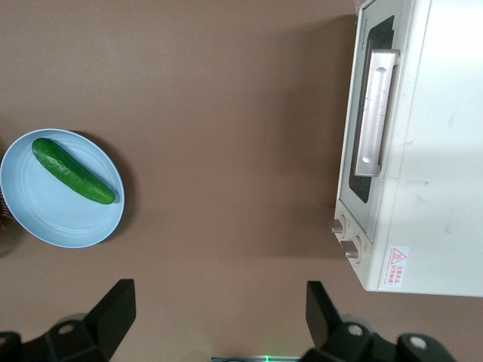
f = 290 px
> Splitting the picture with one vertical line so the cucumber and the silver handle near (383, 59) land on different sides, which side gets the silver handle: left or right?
right
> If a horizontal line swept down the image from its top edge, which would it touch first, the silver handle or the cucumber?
the silver handle
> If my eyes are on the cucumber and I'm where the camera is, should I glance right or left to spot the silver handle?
right
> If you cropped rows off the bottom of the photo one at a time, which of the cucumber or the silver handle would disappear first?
the cucumber
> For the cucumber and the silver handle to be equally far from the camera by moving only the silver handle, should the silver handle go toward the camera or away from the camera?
away from the camera
